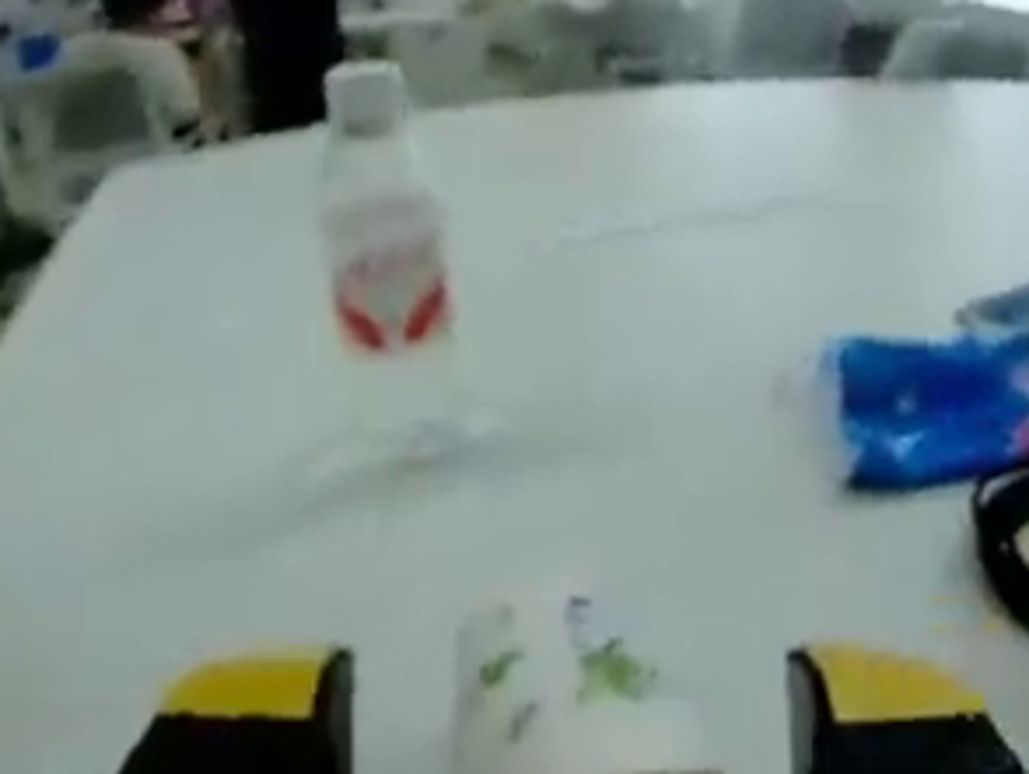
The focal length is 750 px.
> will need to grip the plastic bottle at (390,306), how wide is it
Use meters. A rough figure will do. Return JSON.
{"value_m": 0.04}
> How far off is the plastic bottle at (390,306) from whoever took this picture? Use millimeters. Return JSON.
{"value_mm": 289}
